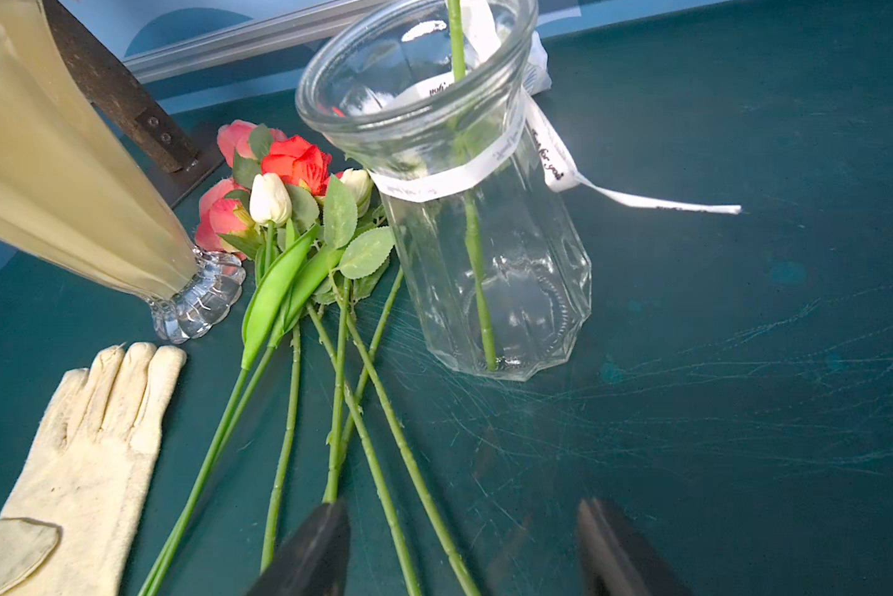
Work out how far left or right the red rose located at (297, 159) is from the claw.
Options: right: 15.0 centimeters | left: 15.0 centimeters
left: 15.0 centimeters

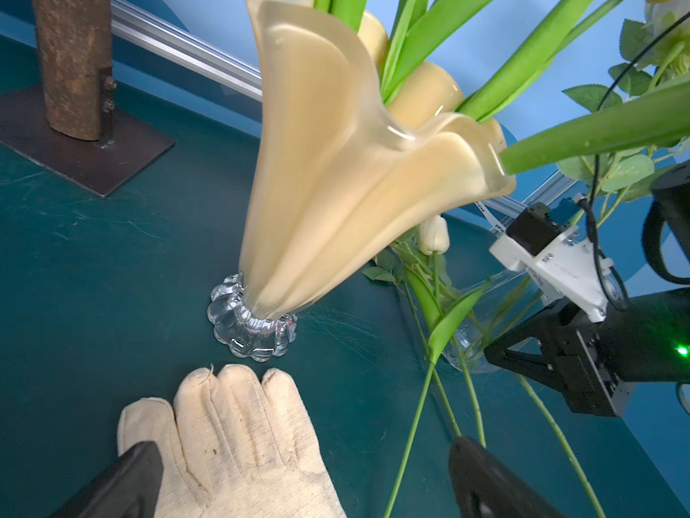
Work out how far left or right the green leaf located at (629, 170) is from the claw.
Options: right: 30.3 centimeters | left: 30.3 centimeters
right: 30.3 centimeters

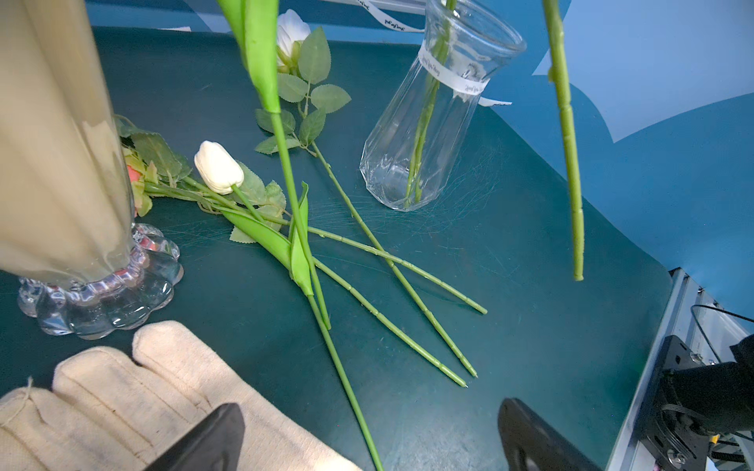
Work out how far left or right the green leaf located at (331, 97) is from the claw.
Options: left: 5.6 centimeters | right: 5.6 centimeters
left: 5.6 centimeters

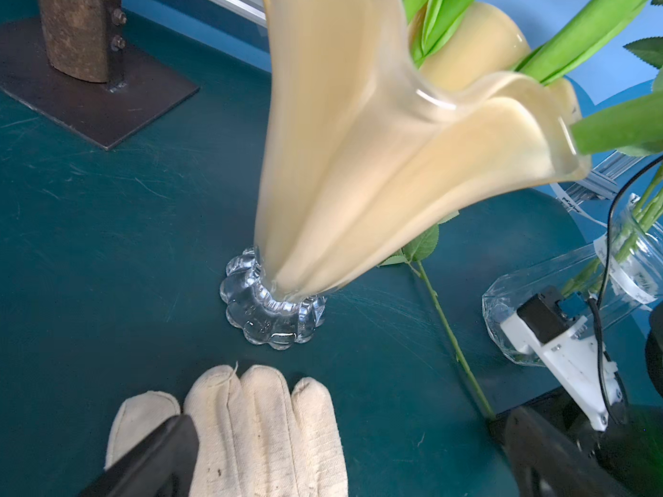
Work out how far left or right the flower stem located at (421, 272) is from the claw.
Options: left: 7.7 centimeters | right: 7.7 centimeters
right: 7.7 centimeters

